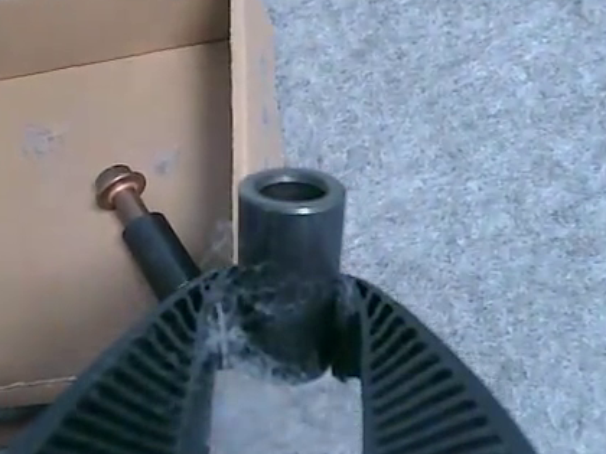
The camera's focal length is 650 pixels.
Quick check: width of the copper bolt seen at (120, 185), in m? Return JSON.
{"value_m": 0.017}
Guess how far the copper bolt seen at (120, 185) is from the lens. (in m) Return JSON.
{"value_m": 0.258}
